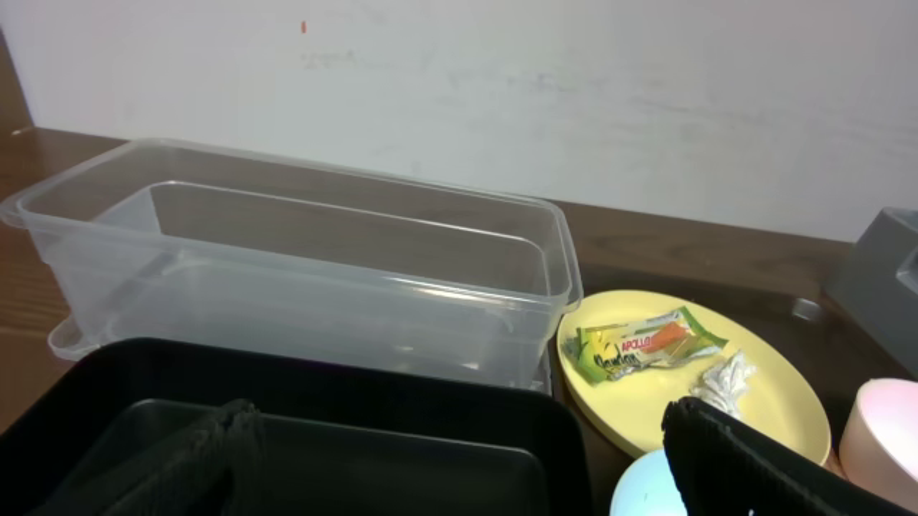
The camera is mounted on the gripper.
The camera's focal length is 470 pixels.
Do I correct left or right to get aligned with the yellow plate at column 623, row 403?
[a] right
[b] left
a
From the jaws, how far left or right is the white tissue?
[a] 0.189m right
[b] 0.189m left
a
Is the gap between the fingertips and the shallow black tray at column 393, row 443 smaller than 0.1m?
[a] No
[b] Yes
a
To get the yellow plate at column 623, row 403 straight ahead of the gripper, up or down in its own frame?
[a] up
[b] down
b
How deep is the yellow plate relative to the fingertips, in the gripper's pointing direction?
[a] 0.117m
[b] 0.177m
b
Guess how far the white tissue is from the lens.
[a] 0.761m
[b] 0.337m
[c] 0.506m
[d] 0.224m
b
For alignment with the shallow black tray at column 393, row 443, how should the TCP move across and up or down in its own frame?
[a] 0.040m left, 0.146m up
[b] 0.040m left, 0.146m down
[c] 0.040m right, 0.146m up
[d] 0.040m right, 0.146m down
b
